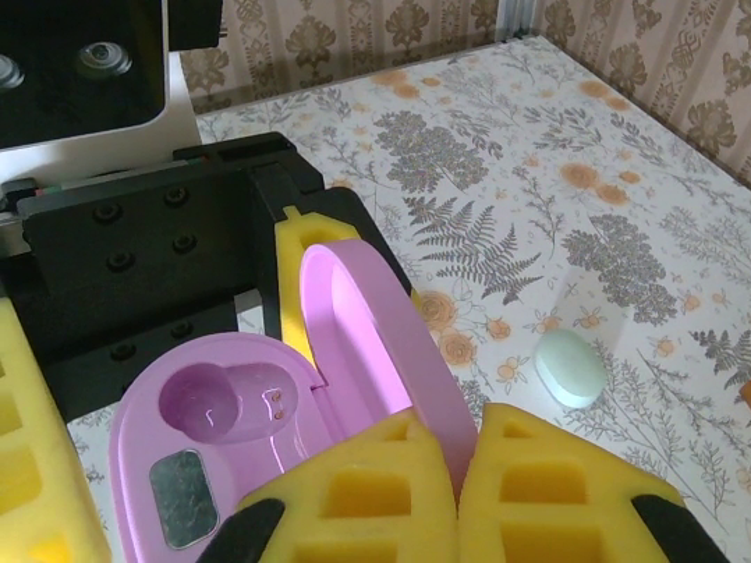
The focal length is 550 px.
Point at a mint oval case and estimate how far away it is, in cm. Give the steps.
Location: (570, 367)
Opposite edges: (544, 333), (594, 400)
Apparent size = √((594 - 544)² + (400 - 333)²) = 84 px
Real size ≈ 6.0 cm
Distance from the camera = focal length × real size / apparent size = 550 × 6.0 / 84 = 39.3 cm
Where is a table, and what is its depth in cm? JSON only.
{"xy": [558, 145], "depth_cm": 62.3}
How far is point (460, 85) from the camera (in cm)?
69.9
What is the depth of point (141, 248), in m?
0.14
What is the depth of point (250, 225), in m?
0.16
